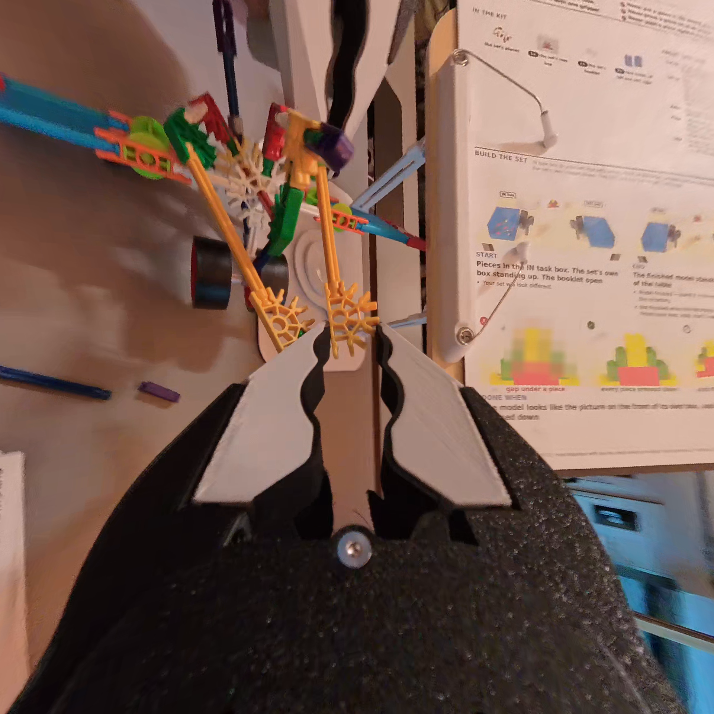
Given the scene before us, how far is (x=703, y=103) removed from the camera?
0.26 m

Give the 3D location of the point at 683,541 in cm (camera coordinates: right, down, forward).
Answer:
(515.6, 291.2, 473.3)

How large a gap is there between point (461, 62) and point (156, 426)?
0.32 metres

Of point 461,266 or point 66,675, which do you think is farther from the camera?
point 461,266

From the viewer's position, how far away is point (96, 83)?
7.24 inches

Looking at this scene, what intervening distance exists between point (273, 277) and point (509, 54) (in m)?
0.26

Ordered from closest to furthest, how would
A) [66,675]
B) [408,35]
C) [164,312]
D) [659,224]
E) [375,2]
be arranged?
[66,675]
[375,2]
[164,312]
[659,224]
[408,35]

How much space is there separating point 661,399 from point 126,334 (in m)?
0.38

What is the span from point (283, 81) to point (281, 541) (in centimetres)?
18.6

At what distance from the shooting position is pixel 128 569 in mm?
52

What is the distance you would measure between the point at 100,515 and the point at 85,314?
0.12m

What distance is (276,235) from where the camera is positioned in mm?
139

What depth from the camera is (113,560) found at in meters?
0.05

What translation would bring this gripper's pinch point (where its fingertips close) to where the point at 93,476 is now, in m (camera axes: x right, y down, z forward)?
(-0.155, 0.085, 0.023)

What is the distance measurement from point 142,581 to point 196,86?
12.76 inches

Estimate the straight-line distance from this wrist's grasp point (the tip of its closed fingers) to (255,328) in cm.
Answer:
15.0

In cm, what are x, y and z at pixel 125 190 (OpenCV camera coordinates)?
(-15.0, -10.8, 19.4)

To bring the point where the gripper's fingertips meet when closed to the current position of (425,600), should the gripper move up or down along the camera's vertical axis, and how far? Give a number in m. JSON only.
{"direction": "down", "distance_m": 0.052}

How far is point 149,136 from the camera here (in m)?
0.13

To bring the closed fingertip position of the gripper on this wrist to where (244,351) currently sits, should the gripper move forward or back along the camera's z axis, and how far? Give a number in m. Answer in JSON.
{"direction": "forward", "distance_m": 0.108}

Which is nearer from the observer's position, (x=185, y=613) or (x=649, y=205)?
(x=185, y=613)

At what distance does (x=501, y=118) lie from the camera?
0.23 meters

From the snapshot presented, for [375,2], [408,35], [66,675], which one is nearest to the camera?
[66,675]

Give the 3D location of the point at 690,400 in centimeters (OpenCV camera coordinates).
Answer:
(25.5, 3.3, 22.9)

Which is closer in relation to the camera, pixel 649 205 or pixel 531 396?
pixel 531 396

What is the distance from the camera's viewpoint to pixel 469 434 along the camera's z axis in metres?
0.08

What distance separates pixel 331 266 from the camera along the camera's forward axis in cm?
14.4
